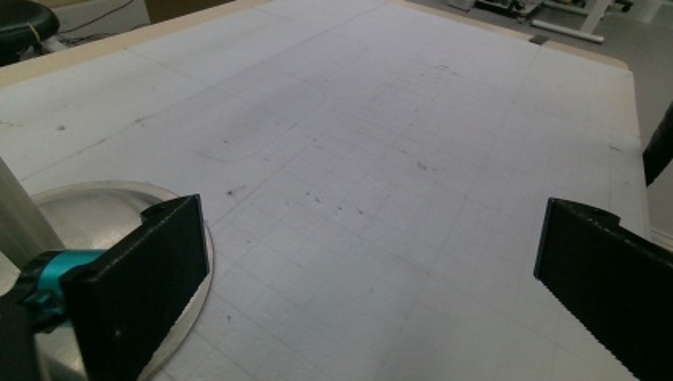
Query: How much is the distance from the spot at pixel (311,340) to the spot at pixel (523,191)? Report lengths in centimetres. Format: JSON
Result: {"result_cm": 20.0}
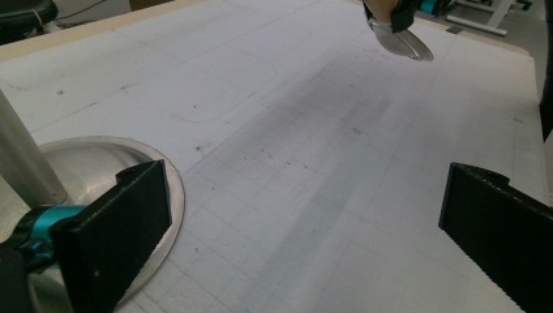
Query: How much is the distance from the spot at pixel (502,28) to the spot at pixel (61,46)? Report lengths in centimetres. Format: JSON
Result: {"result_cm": 276.6}
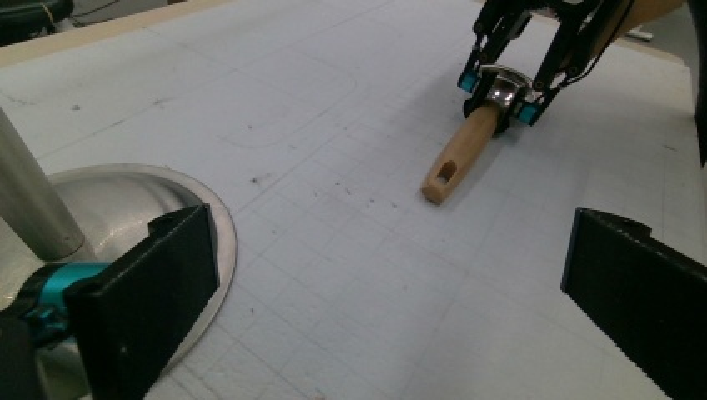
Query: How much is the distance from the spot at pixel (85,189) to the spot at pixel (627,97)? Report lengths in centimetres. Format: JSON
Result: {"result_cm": 49.2}
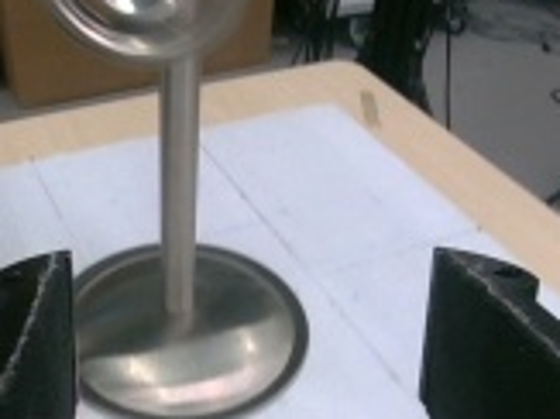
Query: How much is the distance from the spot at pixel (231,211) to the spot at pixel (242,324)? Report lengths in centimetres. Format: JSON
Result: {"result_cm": 11.4}
